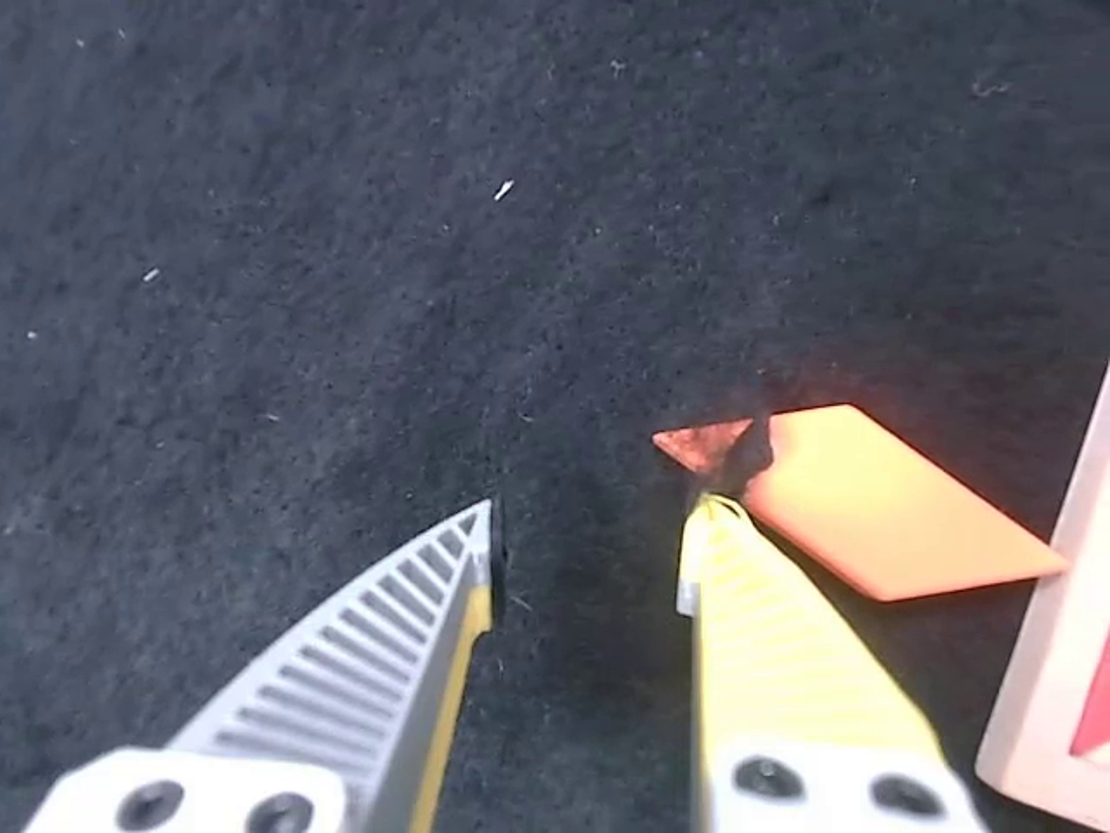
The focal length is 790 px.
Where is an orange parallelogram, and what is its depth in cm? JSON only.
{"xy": [878, 502], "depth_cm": 14.0}
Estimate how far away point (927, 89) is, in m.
0.146
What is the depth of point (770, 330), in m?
0.144
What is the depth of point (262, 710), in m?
0.084
